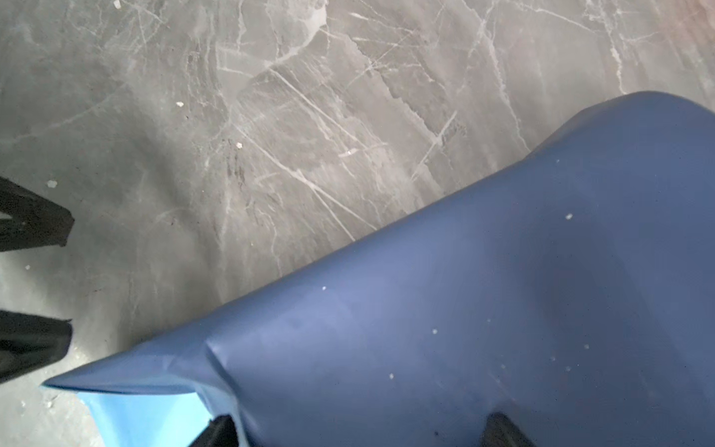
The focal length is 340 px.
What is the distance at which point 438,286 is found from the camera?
10.1 cm

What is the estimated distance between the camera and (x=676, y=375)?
0.314 feet

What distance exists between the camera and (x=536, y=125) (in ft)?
0.688

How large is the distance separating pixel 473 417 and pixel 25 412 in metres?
0.194

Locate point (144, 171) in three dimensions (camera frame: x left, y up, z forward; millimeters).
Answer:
(113, 25, 178)

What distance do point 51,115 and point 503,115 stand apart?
0.835ft

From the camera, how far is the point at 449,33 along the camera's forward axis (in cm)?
21.9

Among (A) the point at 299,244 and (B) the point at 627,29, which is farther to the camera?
(B) the point at 627,29

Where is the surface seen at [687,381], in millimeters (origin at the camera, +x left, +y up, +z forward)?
(-97, -44, 95)

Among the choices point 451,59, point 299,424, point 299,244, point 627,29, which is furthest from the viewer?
point 627,29

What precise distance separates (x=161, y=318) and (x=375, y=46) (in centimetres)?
18.8

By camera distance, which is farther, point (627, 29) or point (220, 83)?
point (627, 29)

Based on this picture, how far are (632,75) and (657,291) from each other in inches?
7.44

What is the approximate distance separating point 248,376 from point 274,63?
17.0cm

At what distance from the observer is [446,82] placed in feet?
0.690

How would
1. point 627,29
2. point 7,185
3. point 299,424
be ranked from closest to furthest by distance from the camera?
1. point 299,424
2. point 7,185
3. point 627,29

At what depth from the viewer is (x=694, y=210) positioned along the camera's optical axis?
0.113 metres

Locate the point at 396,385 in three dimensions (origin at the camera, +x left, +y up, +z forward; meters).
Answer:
(-0.011, -0.043, 0.091)

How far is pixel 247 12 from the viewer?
20.7 cm

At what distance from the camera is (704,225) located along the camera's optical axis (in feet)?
0.364

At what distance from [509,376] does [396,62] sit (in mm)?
178

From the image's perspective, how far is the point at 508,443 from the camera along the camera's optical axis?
0.267 ft

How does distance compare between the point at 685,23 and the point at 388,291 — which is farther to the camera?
the point at 685,23
